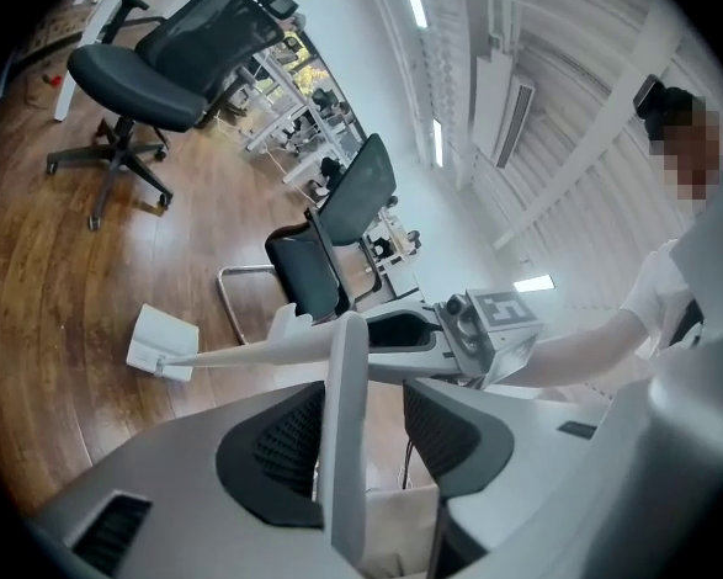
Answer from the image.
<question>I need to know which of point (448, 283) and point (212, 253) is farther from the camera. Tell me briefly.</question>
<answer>It's point (448, 283).</answer>
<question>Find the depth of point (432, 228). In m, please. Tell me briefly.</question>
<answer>Roughly 4.18 metres.</answer>
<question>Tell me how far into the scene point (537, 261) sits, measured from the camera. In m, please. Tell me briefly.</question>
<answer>I'd estimate 2.70 metres.</answer>
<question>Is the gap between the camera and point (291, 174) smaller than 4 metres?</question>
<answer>Yes</answer>
